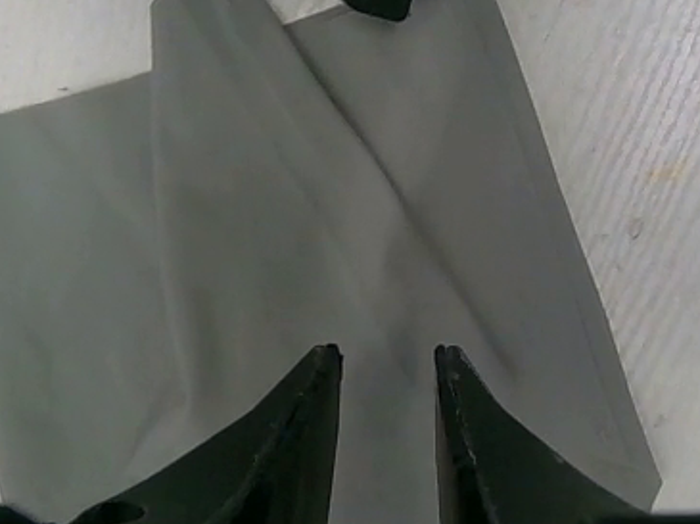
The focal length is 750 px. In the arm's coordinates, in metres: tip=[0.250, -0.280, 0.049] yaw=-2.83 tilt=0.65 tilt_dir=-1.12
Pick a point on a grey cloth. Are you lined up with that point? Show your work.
Grey cloth: at (146, 240)
Going straight down, the gripper lands at: (412, 301)
Gap right in the image ~ -0.067 m
Gap up in the image ~ 0.014 m
Image right, in the arm's axes = (cos(yaw), sin(yaw)) = (cos(-2.83), sin(-2.83)) = (-0.952, -0.307)
Image up, in the arm's axes = (-sin(yaw), cos(yaw)) = (0.307, -0.952)
Move = gap right * image right + gap up * image up = -0.067 * (-0.952, -0.307) + 0.014 * (0.307, -0.952) = (0.068, 0.007) m
New position = tip + move = (0.250, -0.280) + (0.068, 0.007) = (0.318, -0.273) m
Distance to move = sqrt(0.068**2 + 0.007**2) = 0.068 m
Lined up (within 0.02 m)? 0.068 >= 0.02, so no
